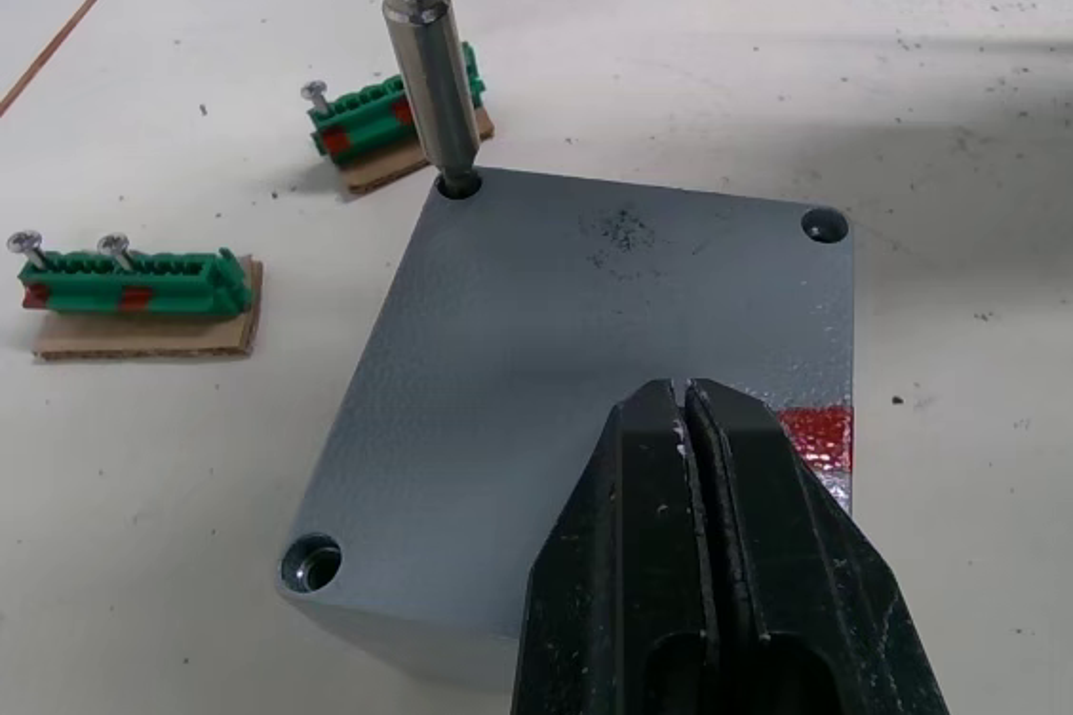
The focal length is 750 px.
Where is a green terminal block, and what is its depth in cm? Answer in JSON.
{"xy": [78, 280], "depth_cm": 17.1}
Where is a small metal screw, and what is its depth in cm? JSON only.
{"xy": [23, 242], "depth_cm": 16.6}
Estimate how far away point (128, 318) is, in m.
0.18
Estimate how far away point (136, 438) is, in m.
0.17
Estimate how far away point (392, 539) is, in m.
0.10
